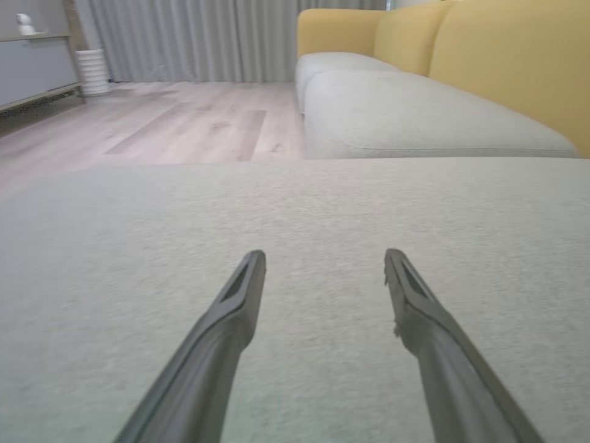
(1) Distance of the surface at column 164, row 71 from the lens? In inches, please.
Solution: 132.2 in
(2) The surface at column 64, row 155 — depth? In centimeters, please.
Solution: 152.4 cm
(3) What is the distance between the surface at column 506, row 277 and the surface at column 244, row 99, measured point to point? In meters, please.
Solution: 2.676 m
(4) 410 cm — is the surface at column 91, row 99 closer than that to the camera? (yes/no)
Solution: yes
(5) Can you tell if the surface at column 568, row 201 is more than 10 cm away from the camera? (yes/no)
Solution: yes
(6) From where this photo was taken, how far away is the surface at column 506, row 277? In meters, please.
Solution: 0.190 m
